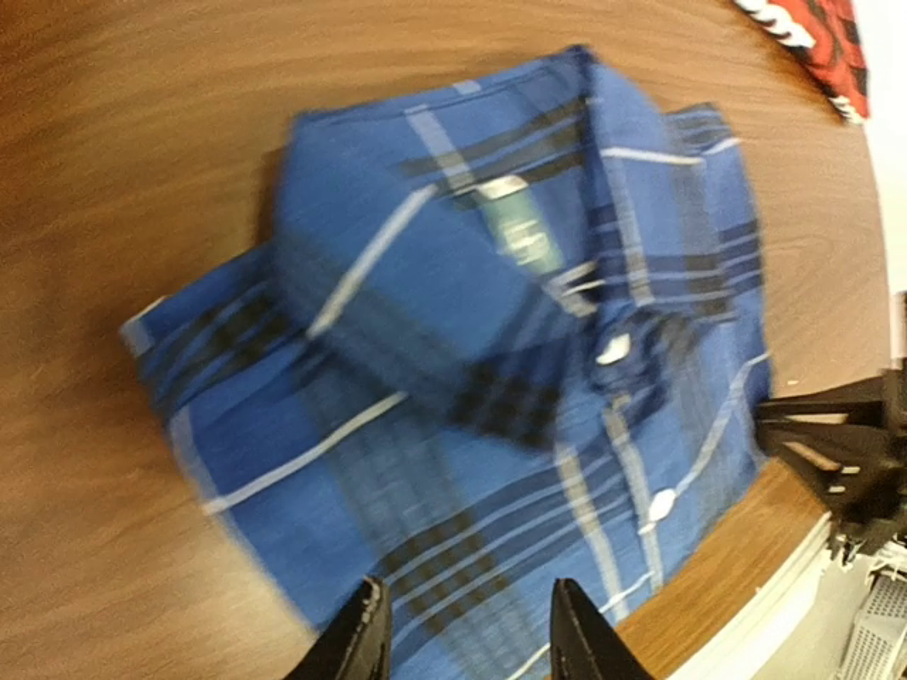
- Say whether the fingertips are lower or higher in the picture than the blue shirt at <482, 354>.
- Lower.
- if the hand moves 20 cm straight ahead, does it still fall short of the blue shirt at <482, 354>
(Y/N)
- N.
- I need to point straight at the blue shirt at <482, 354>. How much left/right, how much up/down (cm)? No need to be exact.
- Right by 0 cm, up by 3 cm.
